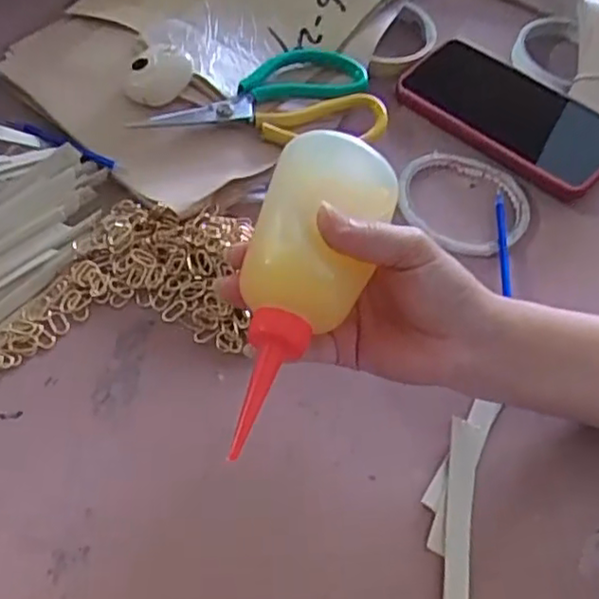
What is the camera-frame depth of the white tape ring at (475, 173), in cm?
48.0
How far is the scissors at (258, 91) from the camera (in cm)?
50.6
